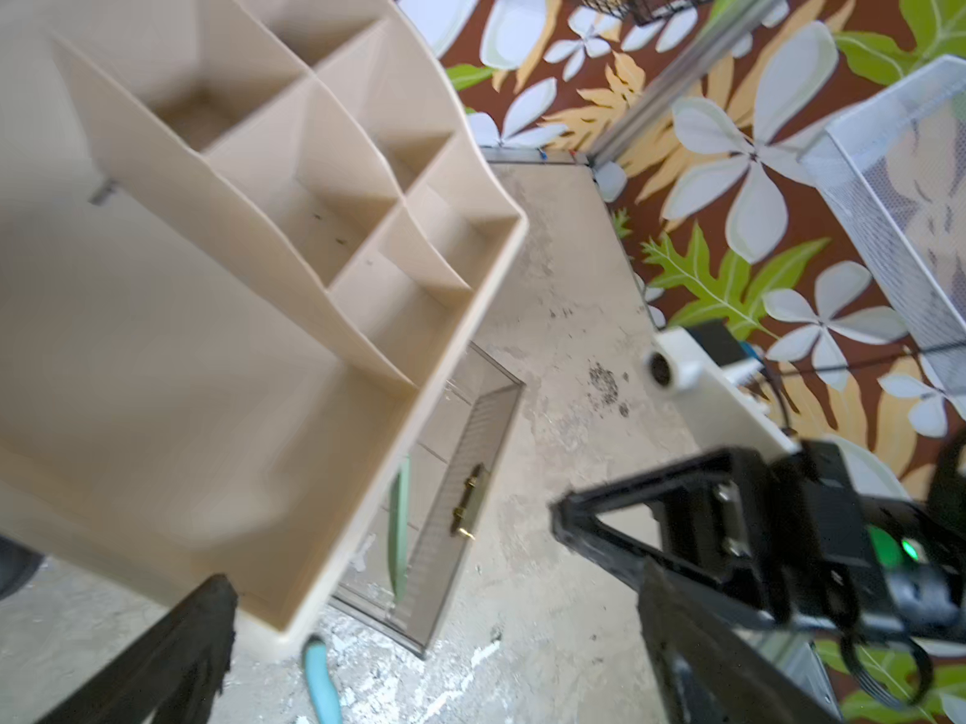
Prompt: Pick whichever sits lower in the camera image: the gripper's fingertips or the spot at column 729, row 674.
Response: the spot at column 729, row 674

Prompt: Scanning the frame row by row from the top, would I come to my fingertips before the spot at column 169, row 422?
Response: no

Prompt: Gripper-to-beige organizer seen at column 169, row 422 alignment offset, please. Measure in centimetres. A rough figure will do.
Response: left 9, up 1

